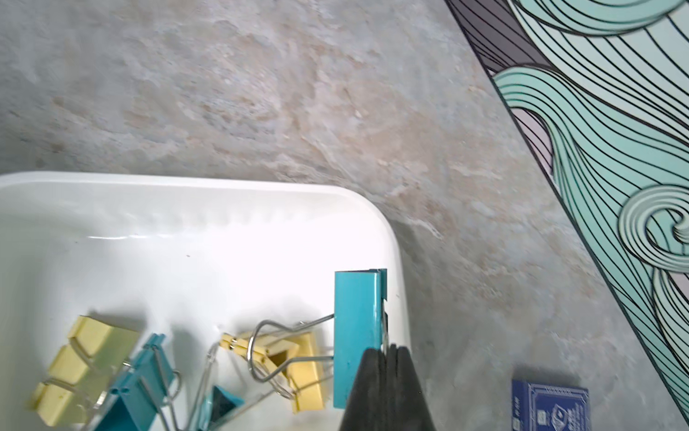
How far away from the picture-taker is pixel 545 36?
0.363 meters

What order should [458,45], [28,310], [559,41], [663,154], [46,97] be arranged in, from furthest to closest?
1. [458,45]
2. [559,41]
3. [663,154]
4. [46,97]
5. [28,310]

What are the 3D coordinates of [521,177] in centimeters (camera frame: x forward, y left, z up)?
(39.5, -23.9, 4.7)

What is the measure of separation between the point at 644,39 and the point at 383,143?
281mm

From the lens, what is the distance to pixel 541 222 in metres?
0.380

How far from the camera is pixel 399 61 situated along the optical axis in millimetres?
390

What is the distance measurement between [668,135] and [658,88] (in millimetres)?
47

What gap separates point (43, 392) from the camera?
191 mm

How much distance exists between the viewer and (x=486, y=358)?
0.930ft

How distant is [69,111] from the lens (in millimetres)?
263

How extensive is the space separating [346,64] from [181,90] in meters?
0.168

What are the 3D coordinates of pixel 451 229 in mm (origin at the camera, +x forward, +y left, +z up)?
(325, -118, -14)

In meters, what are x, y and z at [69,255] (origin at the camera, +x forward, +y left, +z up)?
(0.225, 0.177, -0.025)

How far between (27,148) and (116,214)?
99 millimetres

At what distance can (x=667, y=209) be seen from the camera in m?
0.312

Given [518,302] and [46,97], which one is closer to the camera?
[46,97]

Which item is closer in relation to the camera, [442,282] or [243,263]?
[243,263]

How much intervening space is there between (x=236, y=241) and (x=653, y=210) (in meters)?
0.452

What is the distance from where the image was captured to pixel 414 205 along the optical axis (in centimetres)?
32.1

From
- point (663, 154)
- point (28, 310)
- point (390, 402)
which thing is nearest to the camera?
point (390, 402)

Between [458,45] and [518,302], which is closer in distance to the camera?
[518,302]

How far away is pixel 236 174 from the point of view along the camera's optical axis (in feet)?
0.928

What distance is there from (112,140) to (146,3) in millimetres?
134
